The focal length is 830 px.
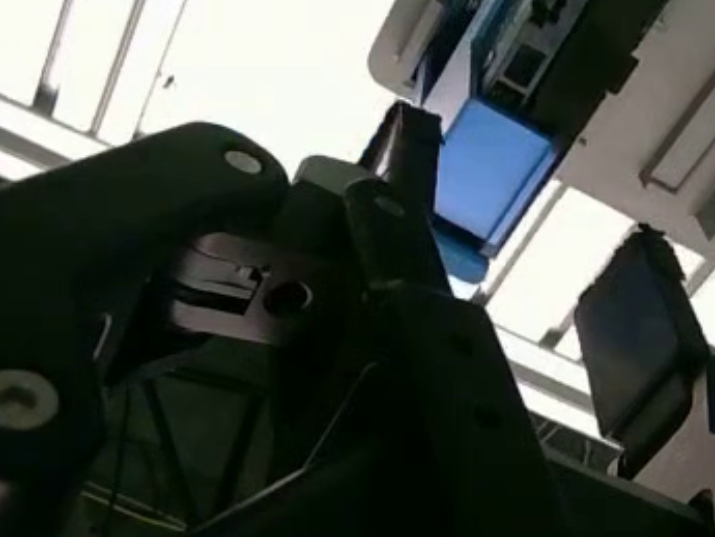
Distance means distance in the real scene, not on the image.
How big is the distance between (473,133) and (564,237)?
0.20 metres

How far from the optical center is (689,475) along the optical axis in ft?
0.33

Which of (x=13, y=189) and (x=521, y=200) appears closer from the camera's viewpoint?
(x=13, y=189)

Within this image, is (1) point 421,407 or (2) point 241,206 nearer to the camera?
(1) point 421,407

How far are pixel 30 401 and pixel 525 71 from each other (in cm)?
12.0

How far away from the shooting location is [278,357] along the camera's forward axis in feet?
0.35

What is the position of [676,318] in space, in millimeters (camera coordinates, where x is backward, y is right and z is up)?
(-124, 50, -8)

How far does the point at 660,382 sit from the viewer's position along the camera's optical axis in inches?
4.68

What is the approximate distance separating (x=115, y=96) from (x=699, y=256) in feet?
0.83

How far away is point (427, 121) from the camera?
0.14 metres

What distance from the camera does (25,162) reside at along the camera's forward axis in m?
0.36

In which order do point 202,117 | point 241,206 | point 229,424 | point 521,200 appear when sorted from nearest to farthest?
point 241,206 → point 521,200 → point 202,117 → point 229,424

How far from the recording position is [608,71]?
0.16 metres

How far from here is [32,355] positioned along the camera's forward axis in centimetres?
7.0

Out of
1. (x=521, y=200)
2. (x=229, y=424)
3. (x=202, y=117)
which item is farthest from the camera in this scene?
(x=229, y=424)

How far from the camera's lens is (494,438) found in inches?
3.01

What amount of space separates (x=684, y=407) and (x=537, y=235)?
9.62 inches

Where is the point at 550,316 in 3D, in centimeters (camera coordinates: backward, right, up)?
(-37.3, 8.9, -2.2)

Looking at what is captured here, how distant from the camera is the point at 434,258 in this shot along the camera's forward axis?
0.345 ft

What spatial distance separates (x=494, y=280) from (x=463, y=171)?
204 mm

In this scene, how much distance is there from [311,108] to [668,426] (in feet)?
0.80

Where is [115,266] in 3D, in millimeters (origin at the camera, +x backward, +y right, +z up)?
(-84, -23, 0)

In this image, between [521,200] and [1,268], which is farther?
[521,200]
